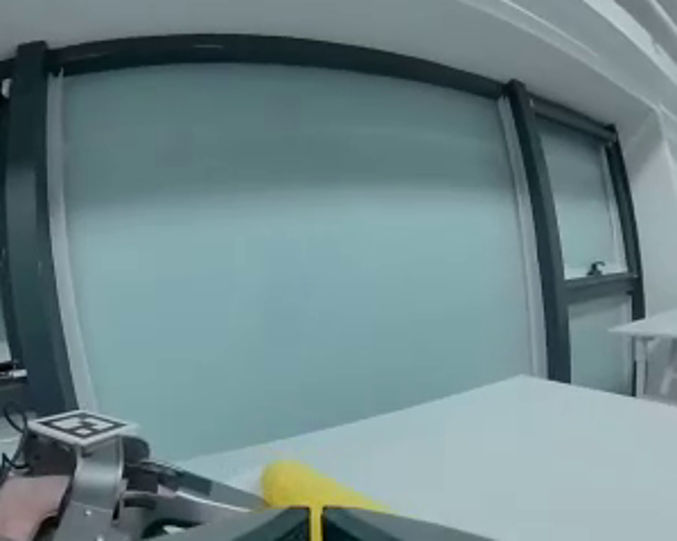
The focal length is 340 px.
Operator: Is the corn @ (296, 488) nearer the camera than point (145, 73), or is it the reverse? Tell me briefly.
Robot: Between the corn @ (296, 488) and point (145, 73), the one more in the foreground is the corn @ (296, 488).
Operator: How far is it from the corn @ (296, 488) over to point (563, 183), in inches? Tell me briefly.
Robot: The real-world distance between the corn @ (296, 488) and point (563, 183) is approximately 65.1in.
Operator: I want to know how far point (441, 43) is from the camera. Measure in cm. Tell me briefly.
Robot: The estimated depth of point (441, 43) from the camera is 100.7cm.
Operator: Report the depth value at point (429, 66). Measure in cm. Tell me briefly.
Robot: From the viewpoint of this photo, point (429, 66) is 109.6cm away.
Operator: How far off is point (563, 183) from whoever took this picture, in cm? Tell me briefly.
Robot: Point (563, 183) has a depth from the camera of 139.3cm.
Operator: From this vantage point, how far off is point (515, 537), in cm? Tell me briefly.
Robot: The z-distance from the camera to point (515, 537) is 20.8cm.
